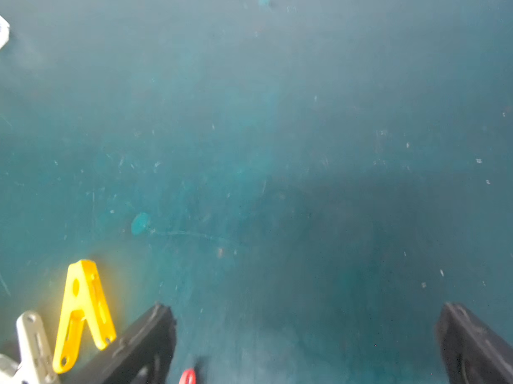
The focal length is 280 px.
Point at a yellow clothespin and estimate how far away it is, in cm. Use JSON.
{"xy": [84, 306], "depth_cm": 17.2}
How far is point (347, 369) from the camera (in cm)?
15.1
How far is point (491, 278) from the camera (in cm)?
16.1
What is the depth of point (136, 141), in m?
0.234
